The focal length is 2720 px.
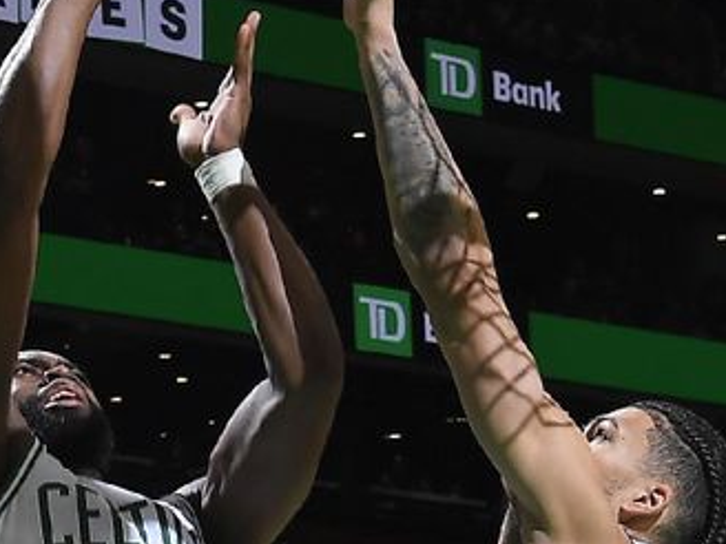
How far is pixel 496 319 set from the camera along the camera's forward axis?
13.4 ft

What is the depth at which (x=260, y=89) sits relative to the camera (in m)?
26.7

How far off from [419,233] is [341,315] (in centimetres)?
2220

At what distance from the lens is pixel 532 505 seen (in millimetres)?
3971

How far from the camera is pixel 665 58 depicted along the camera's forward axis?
102 ft

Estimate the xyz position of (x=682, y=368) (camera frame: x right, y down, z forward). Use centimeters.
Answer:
(338, 102, 2896)

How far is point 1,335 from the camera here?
4539mm

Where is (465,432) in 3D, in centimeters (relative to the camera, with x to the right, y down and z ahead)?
(120, 187, 3177)

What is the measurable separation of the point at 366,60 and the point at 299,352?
118cm

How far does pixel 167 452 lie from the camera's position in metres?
29.4

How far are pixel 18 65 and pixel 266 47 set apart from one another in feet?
71.7

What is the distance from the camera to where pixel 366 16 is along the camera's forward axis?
14.4 ft

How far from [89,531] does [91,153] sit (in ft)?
80.6

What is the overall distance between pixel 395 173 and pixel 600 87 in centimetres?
2466

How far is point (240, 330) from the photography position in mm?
26085

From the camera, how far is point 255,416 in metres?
5.31

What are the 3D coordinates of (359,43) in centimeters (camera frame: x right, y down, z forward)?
(-1, -37, 447)

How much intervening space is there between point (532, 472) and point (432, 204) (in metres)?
0.47
